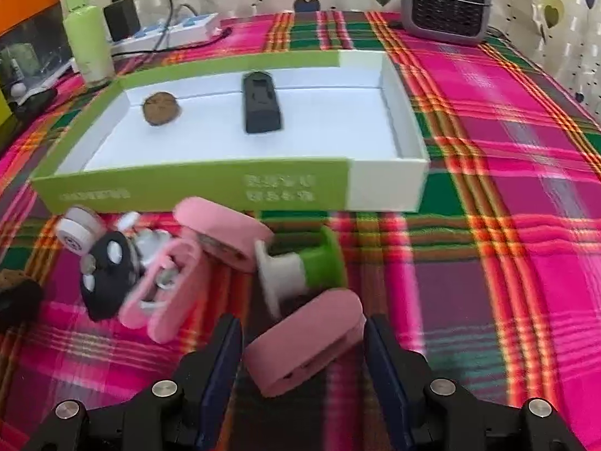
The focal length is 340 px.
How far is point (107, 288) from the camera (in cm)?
14.0
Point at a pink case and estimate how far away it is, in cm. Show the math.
Position in the image: (304, 341)
Edge pixels: (252, 379), (361, 305)
Size in the image = sqrt((361 - 252)^2 + (379 - 305)^2) = 132 px
True size: about 4.7 cm
Depth = focal length * true size / size in the image = 340 * 4.7 / 132 = 12.1 cm
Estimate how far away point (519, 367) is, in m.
0.115
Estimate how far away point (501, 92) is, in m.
0.267
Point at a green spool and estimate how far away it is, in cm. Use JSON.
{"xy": [302, 268], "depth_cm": 12.9}
